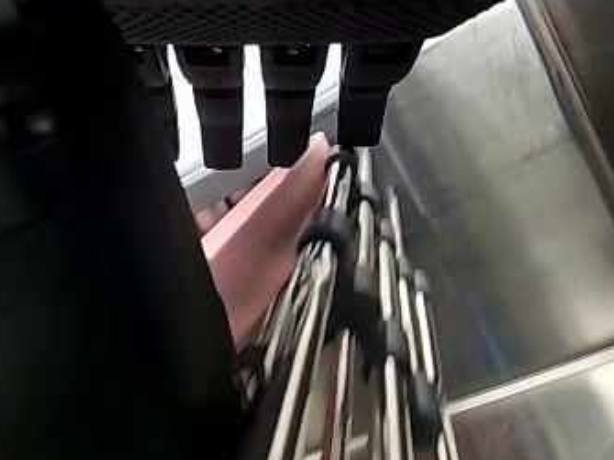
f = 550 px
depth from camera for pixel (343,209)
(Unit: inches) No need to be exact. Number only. 6
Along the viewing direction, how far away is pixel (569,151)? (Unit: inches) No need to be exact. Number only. 11
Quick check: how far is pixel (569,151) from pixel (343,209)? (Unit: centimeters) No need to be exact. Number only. 17
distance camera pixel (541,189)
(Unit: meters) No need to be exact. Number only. 0.28
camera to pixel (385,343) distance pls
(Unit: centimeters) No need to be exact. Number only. 12
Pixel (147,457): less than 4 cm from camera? No.
